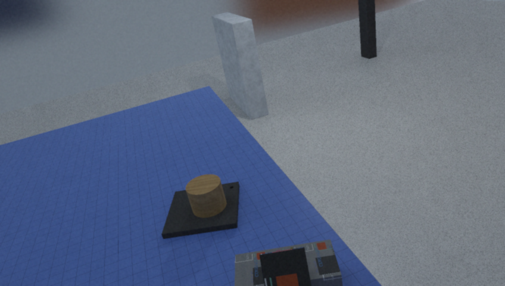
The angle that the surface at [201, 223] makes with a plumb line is 90°.
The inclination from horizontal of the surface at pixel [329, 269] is 0°.
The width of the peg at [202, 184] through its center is 0.05m.
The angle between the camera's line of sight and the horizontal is 27°.
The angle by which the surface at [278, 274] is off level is 55°.
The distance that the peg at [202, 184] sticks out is 0.04m.
